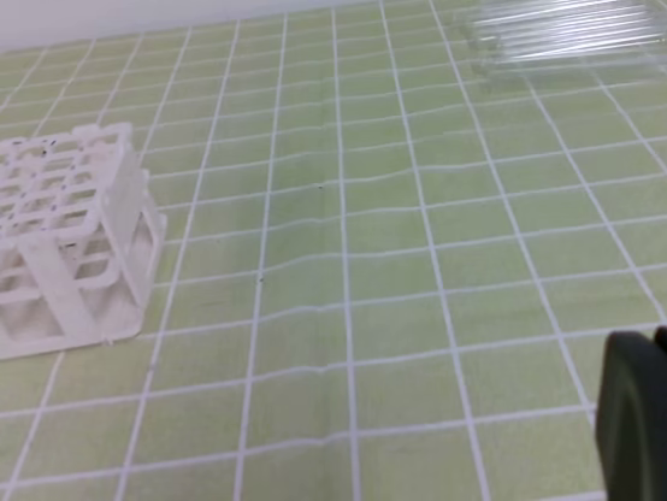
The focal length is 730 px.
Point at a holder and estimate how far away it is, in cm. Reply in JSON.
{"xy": [72, 236], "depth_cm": 31.3}
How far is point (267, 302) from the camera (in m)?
0.37
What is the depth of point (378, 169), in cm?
46.5
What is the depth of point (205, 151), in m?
0.51
